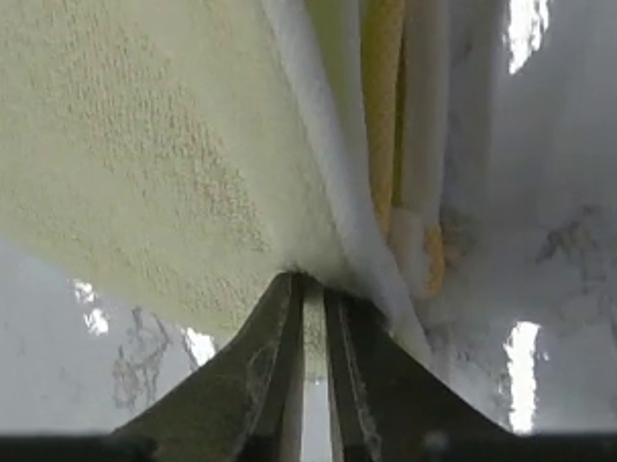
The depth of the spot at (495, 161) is 12 centimetres.
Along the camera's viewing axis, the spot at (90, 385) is 25 centimetres out.
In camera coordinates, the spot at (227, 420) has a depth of 8 centimetres.
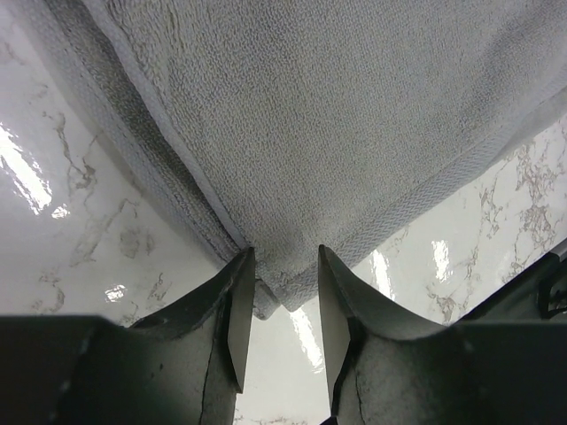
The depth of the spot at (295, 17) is 12 centimetres.
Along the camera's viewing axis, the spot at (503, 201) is 23 centimetres out.
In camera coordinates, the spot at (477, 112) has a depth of 18 centimetres.
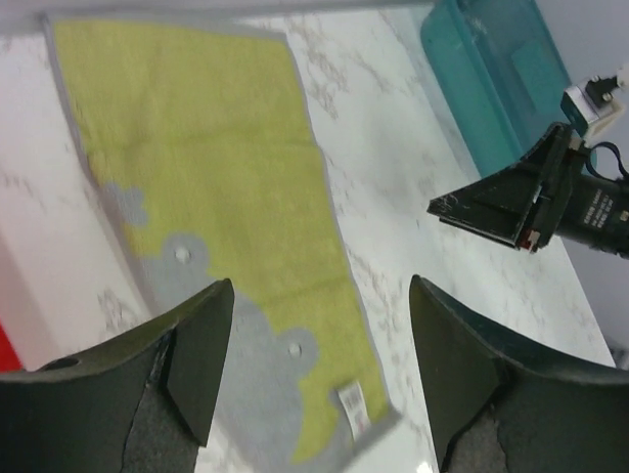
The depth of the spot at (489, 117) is 55 centimetres.
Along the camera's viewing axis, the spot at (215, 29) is 43 centimetres out.
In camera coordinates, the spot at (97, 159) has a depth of 34 centimetres.
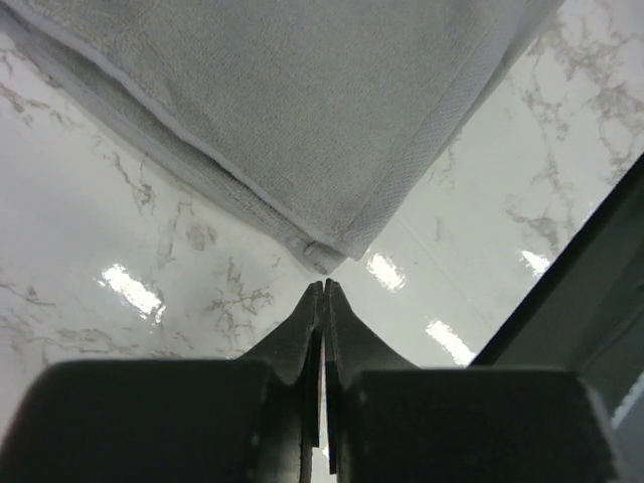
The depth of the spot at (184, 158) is 17 centimetres.
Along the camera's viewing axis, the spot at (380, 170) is 21 centimetres out.
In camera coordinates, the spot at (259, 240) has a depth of 19 centimetres.
